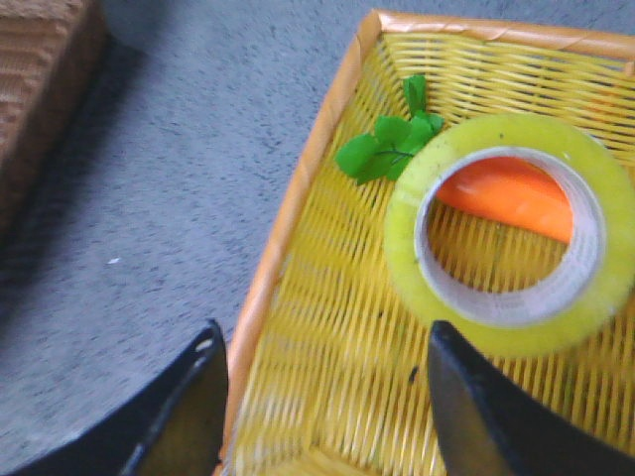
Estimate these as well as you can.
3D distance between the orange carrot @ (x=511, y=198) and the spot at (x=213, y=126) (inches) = 9
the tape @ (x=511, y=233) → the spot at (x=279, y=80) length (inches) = 8
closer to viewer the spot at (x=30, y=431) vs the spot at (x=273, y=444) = spot at (x=273, y=444)
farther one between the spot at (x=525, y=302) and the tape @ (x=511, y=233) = tape @ (x=511, y=233)
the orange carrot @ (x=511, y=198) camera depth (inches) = 10
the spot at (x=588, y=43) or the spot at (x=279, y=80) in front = spot at (x=588, y=43)
